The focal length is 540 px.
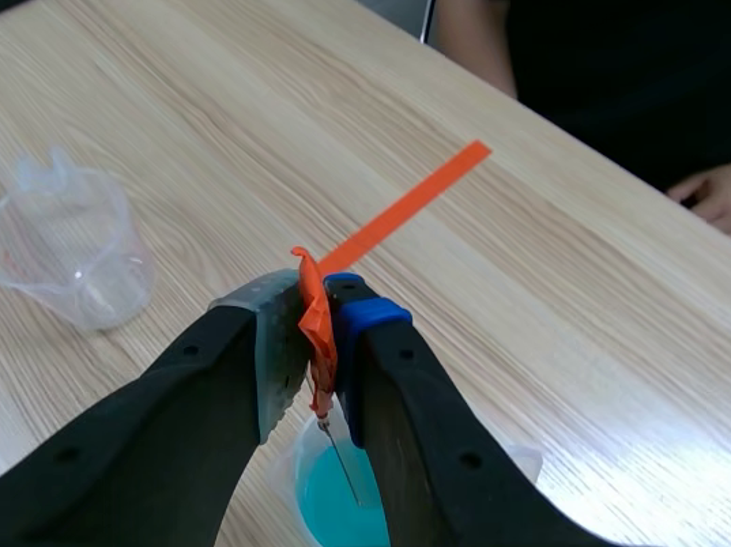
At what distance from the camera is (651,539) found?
316mm

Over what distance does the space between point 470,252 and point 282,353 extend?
32.4 cm

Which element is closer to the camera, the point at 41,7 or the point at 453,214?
the point at 453,214

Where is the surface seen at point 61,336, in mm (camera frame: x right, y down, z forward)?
(-228, 47, 396)

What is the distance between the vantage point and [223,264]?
42.4 cm

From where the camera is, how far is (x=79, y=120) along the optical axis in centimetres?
51.0

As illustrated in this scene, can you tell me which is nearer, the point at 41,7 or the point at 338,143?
the point at 338,143

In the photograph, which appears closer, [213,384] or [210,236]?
[213,384]

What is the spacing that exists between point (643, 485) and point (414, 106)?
36.3 cm

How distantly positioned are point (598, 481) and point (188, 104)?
0.473 metres

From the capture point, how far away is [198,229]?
0.442 m

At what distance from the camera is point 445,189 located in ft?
1.488

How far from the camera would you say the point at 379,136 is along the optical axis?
1.597 feet

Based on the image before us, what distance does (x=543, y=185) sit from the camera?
1.481ft

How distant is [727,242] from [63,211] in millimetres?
522

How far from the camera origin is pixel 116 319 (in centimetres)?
38.4

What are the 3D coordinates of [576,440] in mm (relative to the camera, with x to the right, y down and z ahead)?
(139, 110, 347)
